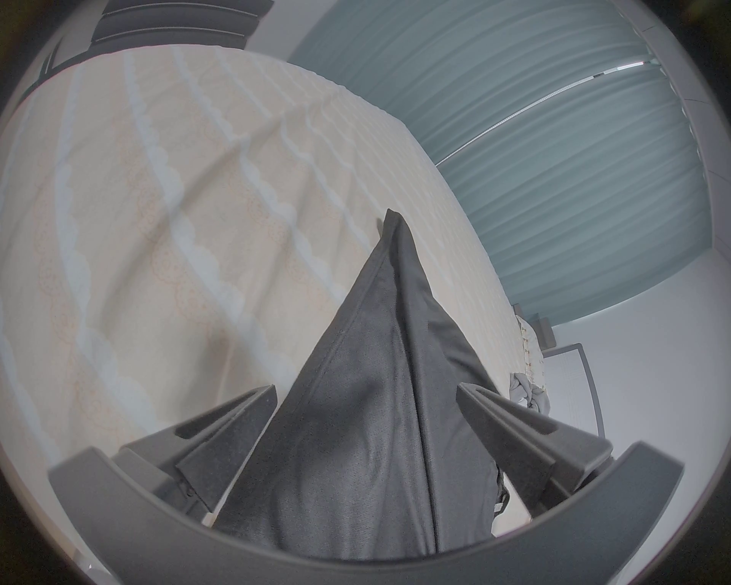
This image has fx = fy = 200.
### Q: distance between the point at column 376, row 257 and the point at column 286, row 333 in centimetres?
12.7

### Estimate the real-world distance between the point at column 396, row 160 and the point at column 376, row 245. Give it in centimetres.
35.2

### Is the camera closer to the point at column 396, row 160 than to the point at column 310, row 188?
no

